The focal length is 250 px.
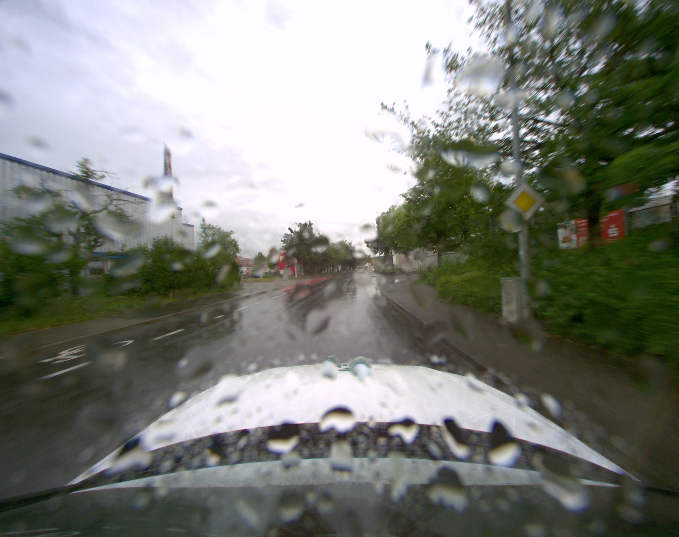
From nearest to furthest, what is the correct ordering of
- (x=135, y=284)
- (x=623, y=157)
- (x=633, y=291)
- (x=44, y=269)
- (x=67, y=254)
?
1. (x=623, y=157)
2. (x=633, y=291)
3. (x=44, y=269)
4. (x=67, y=254)
5. (x=135, y=284)

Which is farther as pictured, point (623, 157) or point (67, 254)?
point (67, 254)

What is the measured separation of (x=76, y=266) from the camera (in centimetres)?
763

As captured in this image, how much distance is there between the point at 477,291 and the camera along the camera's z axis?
24.7ft

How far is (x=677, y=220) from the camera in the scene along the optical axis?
282 inches

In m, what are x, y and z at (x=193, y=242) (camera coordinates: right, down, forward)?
(-14.09, -2.21, 23.81)

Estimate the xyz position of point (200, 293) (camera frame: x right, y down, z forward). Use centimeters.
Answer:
(-808, 148, 1426)

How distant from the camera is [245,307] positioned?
1051cm

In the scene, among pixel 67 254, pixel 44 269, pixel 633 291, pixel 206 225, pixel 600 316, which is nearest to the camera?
pixel 633 291

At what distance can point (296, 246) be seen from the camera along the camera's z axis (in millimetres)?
42267

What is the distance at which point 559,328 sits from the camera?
4.65m

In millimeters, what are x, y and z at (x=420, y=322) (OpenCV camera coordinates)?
(2013, 1443, 6738)

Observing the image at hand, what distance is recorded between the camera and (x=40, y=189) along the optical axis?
9.15 meters

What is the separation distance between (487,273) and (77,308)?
13.8 meters

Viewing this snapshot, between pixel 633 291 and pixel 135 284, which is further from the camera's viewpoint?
pixel 135 284

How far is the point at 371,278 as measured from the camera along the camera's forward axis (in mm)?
34509

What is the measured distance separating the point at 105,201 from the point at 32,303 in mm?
4898

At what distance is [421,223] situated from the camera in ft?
52.8

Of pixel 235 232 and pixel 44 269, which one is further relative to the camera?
pixel 235 232

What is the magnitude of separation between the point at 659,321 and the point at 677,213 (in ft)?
24.0

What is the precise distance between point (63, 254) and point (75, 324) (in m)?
2.13

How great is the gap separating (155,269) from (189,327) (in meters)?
3.52

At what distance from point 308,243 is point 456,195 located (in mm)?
34823
